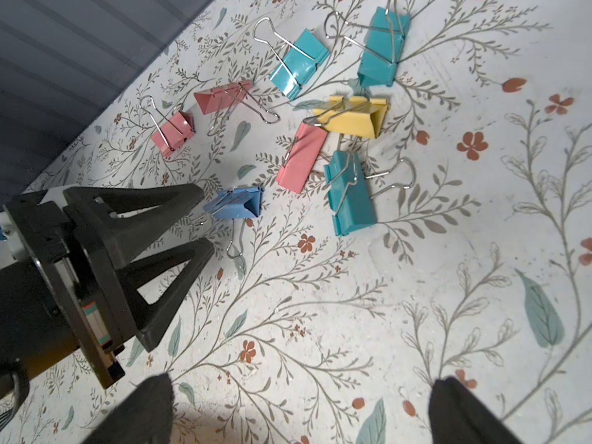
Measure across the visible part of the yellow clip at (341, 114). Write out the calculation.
Real size ~ 5.2 cm
Endpoints: (314, 112), (383, 119)
Size in pixels = sqrt((383 - 314)**2 + (119 - 112)**2) = 69 px
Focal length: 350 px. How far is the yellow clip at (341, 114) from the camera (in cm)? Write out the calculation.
Depth = focal length * real size / size in pixels = 350 * 5.2 / 69 = 26.4 cm
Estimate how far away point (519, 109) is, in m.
0.201
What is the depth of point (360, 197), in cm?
23.3
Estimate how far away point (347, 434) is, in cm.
20.9
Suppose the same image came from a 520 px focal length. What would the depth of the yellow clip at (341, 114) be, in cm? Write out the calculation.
Depth = focal length * real size / size in pixels = 520 * 5.2 / 69 = 39.2 cm
